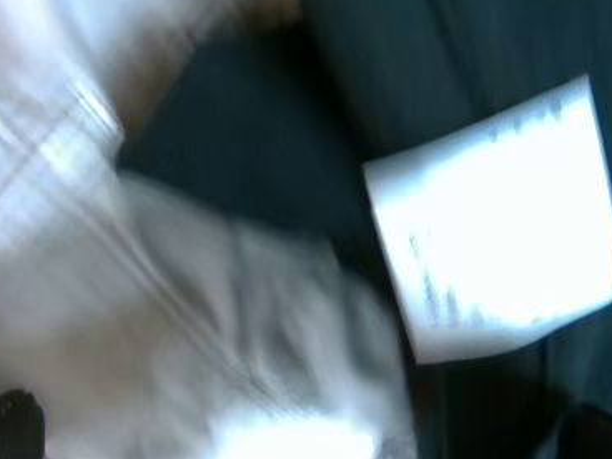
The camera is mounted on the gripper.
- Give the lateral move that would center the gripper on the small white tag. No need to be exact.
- 3 cm right
